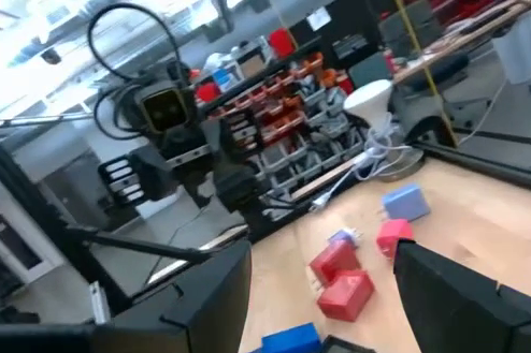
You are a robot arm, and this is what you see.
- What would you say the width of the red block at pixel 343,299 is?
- About 4.4 cm
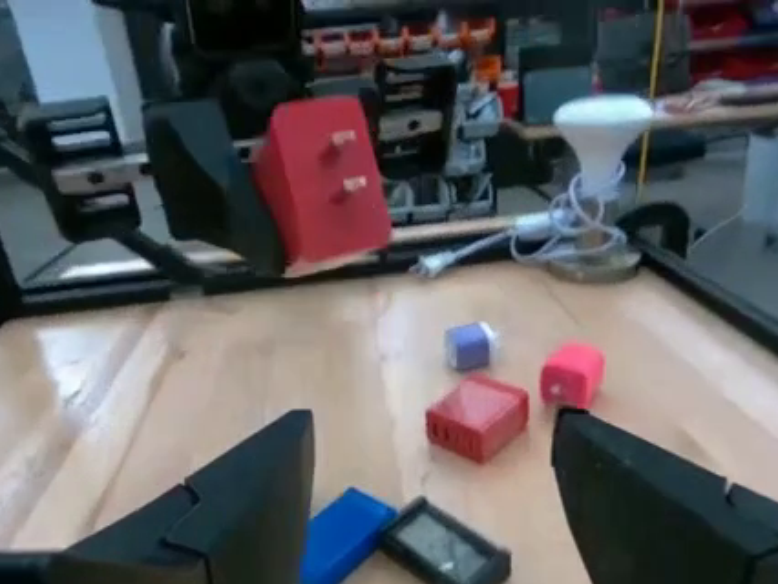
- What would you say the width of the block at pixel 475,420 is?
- About 5.4 cm
